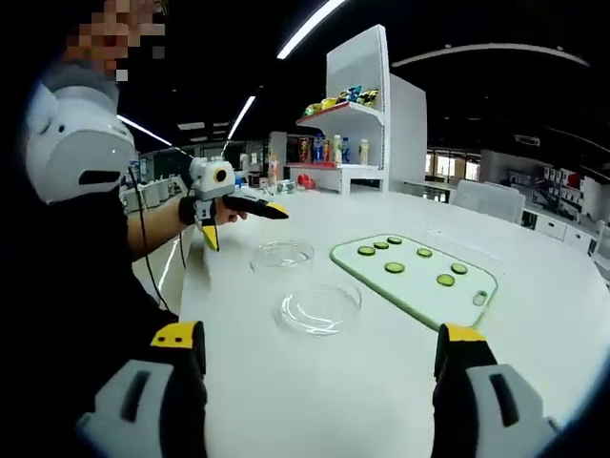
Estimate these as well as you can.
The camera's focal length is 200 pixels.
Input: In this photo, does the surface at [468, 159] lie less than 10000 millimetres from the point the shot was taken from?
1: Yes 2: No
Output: 1: Yes
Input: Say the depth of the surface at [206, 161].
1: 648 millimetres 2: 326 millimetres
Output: 2: 326 millimetres
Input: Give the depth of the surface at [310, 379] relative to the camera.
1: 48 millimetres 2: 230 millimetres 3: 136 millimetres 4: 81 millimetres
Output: 3: 136 millimetres
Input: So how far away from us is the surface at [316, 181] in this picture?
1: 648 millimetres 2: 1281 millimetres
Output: 2: 1281 millimetres
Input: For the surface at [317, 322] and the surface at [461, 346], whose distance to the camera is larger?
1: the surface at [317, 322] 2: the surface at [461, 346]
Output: 1: the surface at [317, 322]
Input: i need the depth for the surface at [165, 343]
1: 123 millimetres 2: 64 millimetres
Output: 2: 64 millimetres
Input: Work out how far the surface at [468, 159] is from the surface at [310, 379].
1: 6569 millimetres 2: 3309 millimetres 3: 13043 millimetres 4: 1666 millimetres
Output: 1: 6569 millimetres
